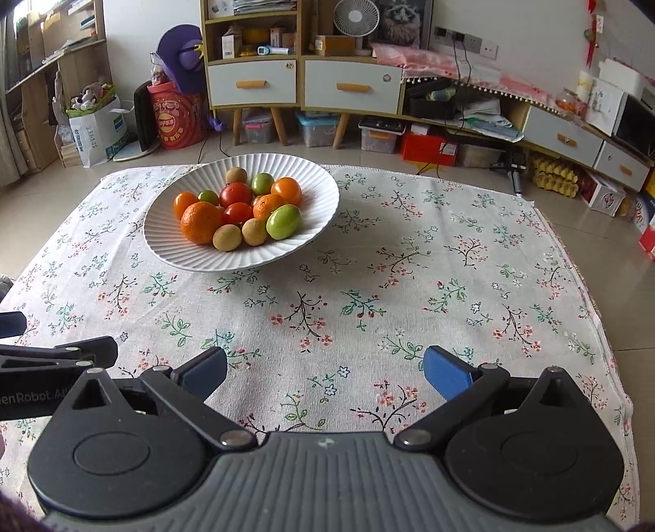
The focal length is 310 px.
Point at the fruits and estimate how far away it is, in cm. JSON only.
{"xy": [240, 213], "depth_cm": 28.3}
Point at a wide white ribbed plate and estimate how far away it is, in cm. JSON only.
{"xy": [172, 250], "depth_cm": 25.5}
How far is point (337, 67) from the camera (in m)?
0.90
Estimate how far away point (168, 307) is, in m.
0.25
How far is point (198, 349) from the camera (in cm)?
22.6
